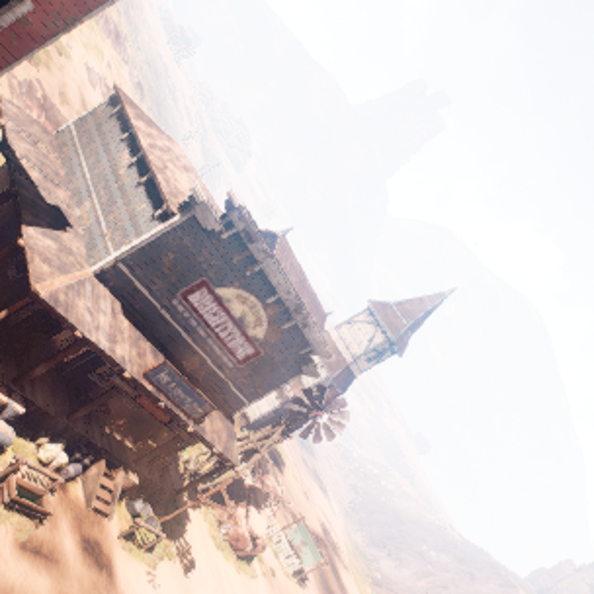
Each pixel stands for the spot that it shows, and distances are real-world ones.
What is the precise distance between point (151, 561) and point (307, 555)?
63.7 feet

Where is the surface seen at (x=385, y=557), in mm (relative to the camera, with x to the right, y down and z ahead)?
(9927, 30570, 74618)

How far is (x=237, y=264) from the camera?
768 inches

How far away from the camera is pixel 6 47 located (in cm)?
1411

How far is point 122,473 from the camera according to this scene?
2048 centimetres

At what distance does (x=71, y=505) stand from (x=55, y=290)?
7.11 m

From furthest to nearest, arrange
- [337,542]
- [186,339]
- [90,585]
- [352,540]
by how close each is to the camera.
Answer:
[352,540]
[337,542]
[186,339]
[90,585]

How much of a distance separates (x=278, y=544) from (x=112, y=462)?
20106 millimetres

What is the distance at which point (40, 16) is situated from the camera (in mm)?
13873

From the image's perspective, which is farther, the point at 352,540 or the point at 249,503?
the point at 352,540

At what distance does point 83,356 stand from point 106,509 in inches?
196

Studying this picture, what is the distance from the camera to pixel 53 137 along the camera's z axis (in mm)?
22093

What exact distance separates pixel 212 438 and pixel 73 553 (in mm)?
6349

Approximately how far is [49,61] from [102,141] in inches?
999

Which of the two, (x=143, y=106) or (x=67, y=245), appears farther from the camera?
(x=143, y=106)

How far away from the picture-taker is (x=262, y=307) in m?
21.4

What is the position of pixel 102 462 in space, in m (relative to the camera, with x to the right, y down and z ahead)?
(-6.34, 5.33, 19.61)

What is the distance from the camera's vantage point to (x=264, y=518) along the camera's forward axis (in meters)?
31.8

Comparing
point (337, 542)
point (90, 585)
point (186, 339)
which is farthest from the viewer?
point (337, 542)

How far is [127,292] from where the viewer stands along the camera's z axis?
1842 cm

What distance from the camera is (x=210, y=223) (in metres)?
17.7

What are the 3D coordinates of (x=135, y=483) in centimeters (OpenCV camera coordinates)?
(-558, 636, 2083)

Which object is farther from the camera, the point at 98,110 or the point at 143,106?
the point at 143,106
